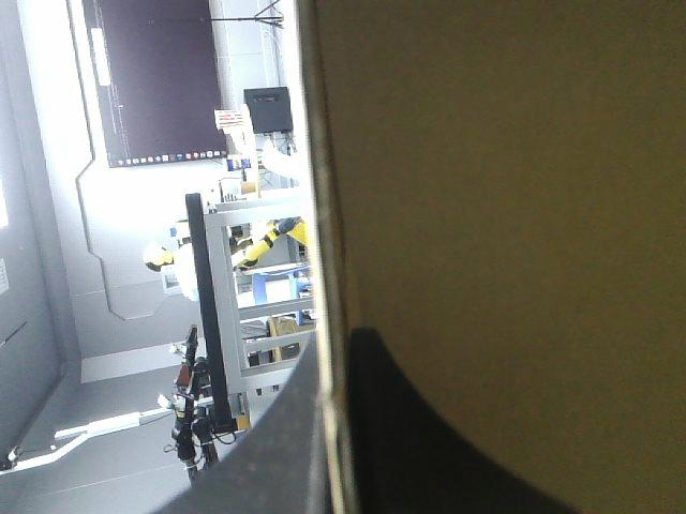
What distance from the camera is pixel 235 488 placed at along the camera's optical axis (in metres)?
0.06

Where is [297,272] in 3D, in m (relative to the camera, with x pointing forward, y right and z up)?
(4.897, -0.383, -0.390)

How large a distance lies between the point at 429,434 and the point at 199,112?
496.2 cm

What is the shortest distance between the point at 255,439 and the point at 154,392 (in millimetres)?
5104

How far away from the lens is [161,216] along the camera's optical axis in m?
4.88

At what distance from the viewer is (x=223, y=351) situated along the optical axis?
1.68 meters

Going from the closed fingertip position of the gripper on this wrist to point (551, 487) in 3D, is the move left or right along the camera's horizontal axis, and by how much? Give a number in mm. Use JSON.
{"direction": "right", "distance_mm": 61}

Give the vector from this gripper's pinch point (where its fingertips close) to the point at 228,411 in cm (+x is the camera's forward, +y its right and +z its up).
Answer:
(162.3, -36.1, -56.3)

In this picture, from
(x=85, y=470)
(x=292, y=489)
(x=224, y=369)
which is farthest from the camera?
(x=85, y=470)

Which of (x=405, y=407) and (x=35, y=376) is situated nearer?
(x=405, y=407)

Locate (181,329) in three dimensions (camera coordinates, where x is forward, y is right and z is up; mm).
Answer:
(5146, -1519, -958)

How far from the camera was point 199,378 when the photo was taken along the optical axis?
1.83 metres

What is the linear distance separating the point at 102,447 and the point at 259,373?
301.9 cm

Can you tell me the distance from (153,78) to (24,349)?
249.1 centimetres

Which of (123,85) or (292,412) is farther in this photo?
(123,85)

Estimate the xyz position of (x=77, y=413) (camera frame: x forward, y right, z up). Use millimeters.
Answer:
(4532, -2208, -1555)

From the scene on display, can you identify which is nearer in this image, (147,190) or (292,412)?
(292,412)

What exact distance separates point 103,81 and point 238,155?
126.8 cm

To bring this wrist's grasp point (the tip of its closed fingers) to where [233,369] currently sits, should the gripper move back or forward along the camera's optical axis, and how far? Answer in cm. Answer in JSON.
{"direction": "forward", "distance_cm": 158.3}

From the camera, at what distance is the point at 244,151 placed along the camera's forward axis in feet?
15.35

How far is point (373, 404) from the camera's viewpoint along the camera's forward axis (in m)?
0.09

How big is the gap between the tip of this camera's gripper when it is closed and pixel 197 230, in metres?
1.49

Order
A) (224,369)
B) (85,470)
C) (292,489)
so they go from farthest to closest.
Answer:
1. (85,470)
2. (224,369)
3. (292,489)

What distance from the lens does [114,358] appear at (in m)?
5.09

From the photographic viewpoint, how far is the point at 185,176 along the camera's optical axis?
486.5cm

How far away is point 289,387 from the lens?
91mm

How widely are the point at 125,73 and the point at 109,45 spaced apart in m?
0.24
